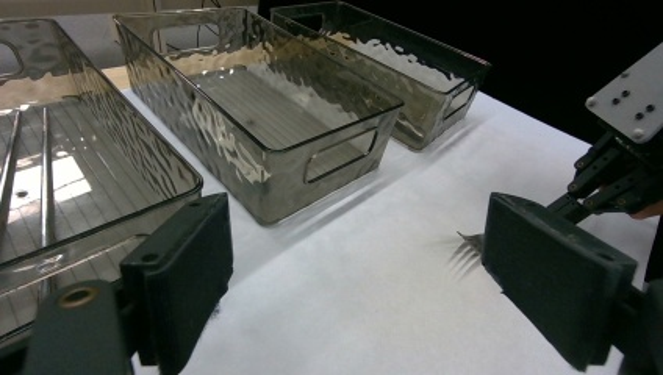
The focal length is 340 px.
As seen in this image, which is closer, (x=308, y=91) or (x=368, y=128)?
(x=368, y=128)

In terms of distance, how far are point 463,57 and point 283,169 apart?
13.66 inches

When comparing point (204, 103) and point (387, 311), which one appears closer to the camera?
point (387, 311)

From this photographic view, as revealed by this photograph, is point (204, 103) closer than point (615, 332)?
No

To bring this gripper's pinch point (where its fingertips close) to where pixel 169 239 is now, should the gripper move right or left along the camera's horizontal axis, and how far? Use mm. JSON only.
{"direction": "left", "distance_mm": 44}

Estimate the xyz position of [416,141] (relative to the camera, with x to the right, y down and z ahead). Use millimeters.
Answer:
(96, -53, 384)

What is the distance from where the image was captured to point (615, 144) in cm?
28.5

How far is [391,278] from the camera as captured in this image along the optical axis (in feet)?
0.84

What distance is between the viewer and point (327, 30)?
0.55 m

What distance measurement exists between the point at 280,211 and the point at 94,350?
22.2cm

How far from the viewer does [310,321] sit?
220 millimetres

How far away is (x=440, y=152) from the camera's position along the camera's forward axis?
40.1 cm

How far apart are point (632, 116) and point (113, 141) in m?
0.41

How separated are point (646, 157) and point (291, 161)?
0.27 meters

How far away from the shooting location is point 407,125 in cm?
38.2

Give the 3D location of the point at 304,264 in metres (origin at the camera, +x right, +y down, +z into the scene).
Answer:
(-0.020, 0.057, 0.251)

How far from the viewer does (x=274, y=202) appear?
255 millimetres

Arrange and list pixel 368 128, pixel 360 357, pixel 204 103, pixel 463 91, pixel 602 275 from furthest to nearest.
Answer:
pixel 463 91 > pixel 368 128 > pixel 204 103 > pixel 360 357 > pixel 602 275

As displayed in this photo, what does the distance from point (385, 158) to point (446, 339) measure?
198 millimetres

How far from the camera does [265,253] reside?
0.25 metres

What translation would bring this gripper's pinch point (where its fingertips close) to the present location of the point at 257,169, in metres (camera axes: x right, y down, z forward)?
(-0.061, -0.020, 0.123)

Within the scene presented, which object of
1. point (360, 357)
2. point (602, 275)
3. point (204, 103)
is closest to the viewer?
point (602, 275)

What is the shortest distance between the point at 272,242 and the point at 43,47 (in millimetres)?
277

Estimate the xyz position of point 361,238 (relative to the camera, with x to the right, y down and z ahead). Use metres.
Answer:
(0.025, 0.042, 0.281)

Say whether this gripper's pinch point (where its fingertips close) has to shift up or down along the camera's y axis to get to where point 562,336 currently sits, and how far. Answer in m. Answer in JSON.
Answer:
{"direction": "down", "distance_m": 0.024}

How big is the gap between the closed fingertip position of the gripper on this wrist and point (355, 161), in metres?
0.20

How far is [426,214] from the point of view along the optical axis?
0.32m
